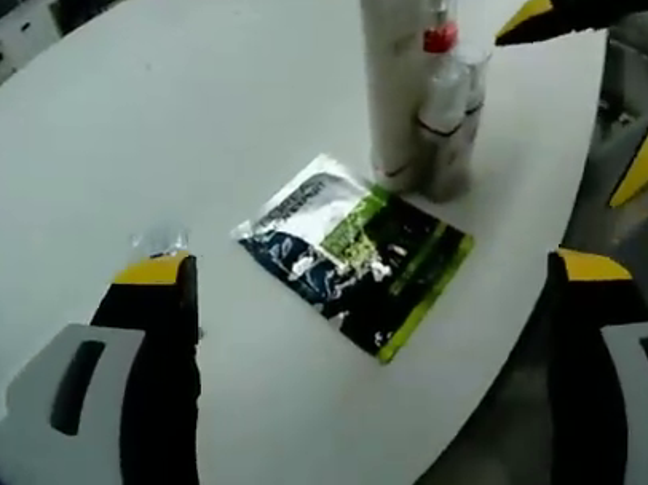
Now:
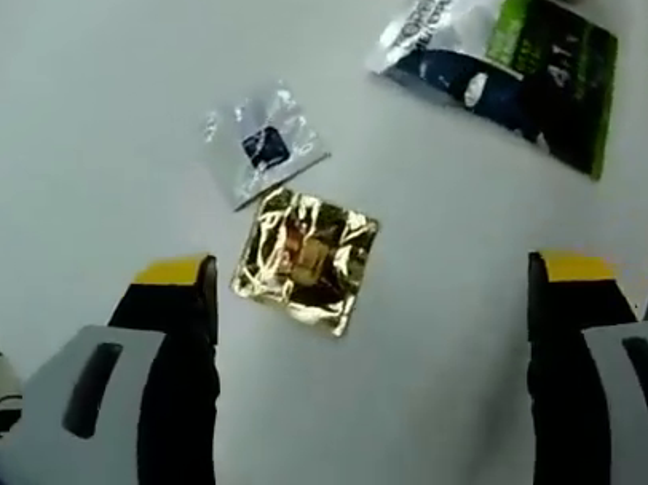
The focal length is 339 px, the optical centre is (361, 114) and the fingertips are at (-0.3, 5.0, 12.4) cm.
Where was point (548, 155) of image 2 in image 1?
[339, 332]
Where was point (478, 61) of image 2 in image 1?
[312, 247]
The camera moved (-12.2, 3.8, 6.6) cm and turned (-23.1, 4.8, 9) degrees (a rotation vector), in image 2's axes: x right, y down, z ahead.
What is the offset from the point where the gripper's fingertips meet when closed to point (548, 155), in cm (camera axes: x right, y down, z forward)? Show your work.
Same point in image 1: (339, 332)
Lens distortion: too large to triangulate
Estimated depth ≈ 17.0 cm
Right of the camera ≈ 10.6 cm
Down from the camera ≈ 2.3 cm
From the fingertips = (right, down, depth) − fingertips = (10.6, 2.3, 17.0) − (-0.3, 5.0, 12.4) = (10.9, -2.7, 4.6) cm
Between the fingers? no
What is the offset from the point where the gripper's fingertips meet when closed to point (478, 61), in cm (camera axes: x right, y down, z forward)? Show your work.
Same point in image 1: (312, 247)
Lens distortion: small
Corrected for the turn = (312, 247) rotated by (23.1, -4.8, -9) degrees = (297, 113)
Disparity in x = 297 − 478 = -181 px
Pixels from centre = 297 − 361 = -64 px
Depth = (focal length × move right − pixels from centre × move ahead) / disparity = (339 × (-12.2) − (-64) × 6.6) / (-181) = (-4135.8 − (-422.4)) / (-181) = -3713.4 / (-181) = 20.5 cm
Right of the camera ≈ 7.4 cm
Down from the camera ≈ -3.4 cm
From the fingertips = (right, down, depth) − fingertips = (7.4, -3.4, 20.5) − (-0.3, 5.0, 12.4) = (7.7, -8.4, 8.1) cm
Between the fingers? no
